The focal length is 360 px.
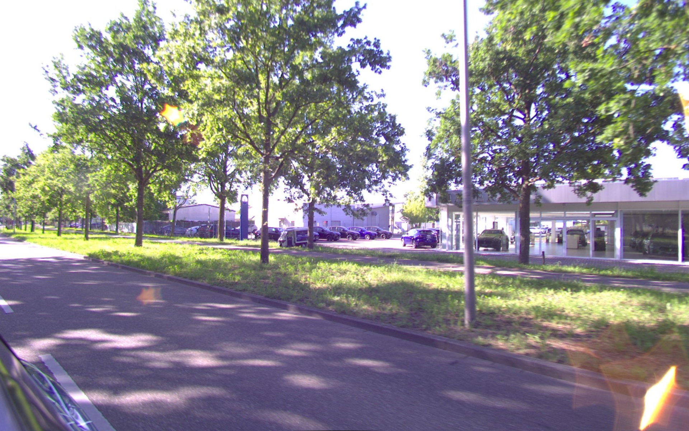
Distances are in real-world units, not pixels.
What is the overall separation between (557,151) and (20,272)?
16.8 m

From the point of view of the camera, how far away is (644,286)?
725 cm

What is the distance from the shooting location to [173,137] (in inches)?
685

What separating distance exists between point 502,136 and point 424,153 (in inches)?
116

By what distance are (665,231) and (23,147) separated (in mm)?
80476

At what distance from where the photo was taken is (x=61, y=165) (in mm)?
26577

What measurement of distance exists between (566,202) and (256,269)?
20.2 metres

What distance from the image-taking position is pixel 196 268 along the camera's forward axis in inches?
434

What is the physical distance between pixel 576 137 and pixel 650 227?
3554cm

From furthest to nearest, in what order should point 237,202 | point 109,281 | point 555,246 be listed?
point 237,202, point 555,246, point 109,281

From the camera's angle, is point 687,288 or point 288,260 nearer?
point 687,288

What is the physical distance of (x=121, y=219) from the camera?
2473 inches

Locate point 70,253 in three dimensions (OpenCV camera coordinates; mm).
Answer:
(-13691, 1962, 18266)

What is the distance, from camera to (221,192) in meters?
30.5

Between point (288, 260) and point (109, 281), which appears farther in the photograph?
point (288, 260)

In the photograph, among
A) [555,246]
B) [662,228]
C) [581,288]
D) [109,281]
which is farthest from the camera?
[662,228]

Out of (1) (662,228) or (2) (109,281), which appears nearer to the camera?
(2) (109,281)

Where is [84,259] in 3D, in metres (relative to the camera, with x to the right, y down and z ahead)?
(-11.34, 1.97, 15.93)

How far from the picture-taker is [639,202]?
21.1 m

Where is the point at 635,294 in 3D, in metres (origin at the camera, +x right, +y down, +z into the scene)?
(5.74, 1.50, 6.92)

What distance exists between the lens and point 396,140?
1230 centimetres

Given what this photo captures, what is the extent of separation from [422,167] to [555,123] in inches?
207

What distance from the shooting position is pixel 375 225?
200ft
